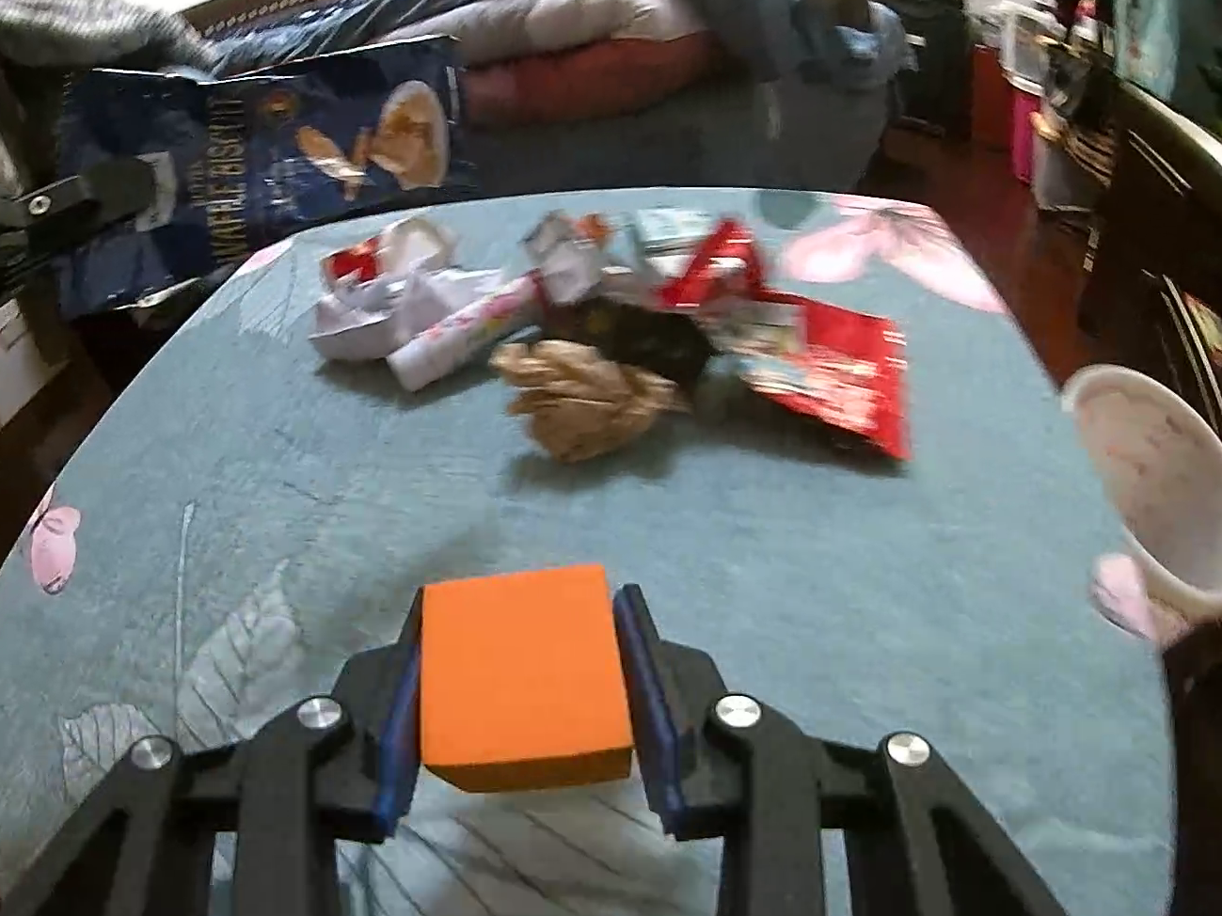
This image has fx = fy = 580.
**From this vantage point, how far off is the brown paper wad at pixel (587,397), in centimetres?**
Depth: 20.1 centimetres.

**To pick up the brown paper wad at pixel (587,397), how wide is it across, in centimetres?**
My estimate is 5.8 centimetres.

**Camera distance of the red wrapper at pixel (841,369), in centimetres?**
Around 21.3 centimetres.

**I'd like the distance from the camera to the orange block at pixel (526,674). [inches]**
I'd say 3.6 inches.

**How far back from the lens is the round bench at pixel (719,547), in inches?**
I'd say 7.0 inches.

